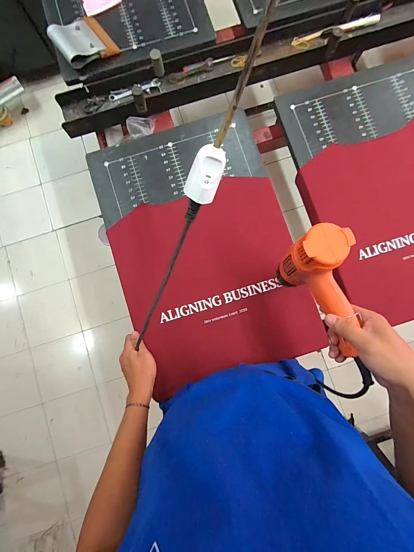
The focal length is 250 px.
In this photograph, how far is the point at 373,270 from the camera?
58.0 cm

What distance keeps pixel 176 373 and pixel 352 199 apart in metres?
0.581

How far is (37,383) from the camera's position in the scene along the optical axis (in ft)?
4.721

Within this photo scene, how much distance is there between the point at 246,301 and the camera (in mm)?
563

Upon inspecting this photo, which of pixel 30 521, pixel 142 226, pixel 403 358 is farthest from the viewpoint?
pixel 30 521

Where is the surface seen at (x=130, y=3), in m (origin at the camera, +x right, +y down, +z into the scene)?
(-0.202, -0.713, 0.665)

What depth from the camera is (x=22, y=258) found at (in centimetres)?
153.4

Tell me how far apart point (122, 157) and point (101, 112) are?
145 mm

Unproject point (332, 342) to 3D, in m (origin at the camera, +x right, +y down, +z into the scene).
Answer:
(0.178, 0.096, 0.359)

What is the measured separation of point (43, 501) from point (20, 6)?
265.7cm

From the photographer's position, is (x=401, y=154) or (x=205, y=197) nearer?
(x=205, y=197)

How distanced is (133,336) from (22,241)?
1.449m

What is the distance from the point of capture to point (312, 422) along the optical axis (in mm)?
295

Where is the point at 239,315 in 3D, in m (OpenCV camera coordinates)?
(0.071, 0.089, 0.561)

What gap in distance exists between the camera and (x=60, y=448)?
56.43 inches

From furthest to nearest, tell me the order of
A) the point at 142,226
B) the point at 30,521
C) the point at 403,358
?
the point at 30,521, the point at 142,226, the point at 403,358

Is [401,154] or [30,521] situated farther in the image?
[30,521]

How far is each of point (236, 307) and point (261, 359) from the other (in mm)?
123

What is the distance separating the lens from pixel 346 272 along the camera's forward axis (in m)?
0.577

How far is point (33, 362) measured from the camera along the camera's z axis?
4.745ft

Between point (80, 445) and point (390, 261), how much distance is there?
5.816ft

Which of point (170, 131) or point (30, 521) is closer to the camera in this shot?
point (170, 131)

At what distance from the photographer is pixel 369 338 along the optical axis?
309mm
